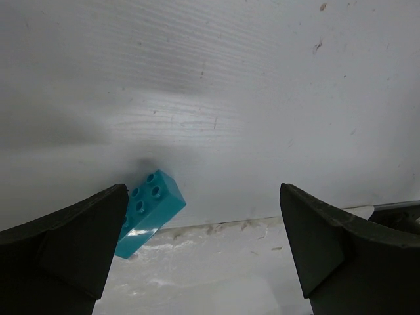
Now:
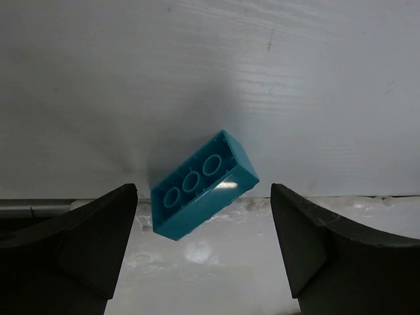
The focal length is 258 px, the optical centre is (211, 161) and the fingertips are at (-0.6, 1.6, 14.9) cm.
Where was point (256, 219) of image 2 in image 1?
[214, 241]
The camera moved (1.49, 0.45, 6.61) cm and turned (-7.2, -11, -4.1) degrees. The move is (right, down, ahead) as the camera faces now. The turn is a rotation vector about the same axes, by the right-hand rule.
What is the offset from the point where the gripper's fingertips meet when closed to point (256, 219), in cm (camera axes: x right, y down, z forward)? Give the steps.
Same point in image 1: (214, 241)
Lens distortion: small
With the camera's turn undone = (214, 241) rotated by (7.2, 11, 4.1) degrees = (259, 209)
Shift in y = 209 - 219 = -10 px
Pixels from centre = 209 - 161 = 48 px
Depth = (focal length · move down - pixels from centre · move ahead) / shift = (258 · 0.45 - 48 · 6.61) / (-10) = (116.1 - 317.28) / (-10) = -201.18 / (-10) = 20.1 cm
Right of the camera = (x - centre x) · depth / focal length = (256 - 211) · 20.1 / 258 = 3.5 cm
Down from the camera = (y - centre y) · depth / focal length = (219 - 161) · 20.1 / 258 = 4.5 cm
Offset = (right, down, depth) - fingertips = (3.5, 4.5, 20.1) - (-0.6, 1.6, 14.9) = (4.1, 2.9, 5.2) cm
Is that point where the fingertips would close? no
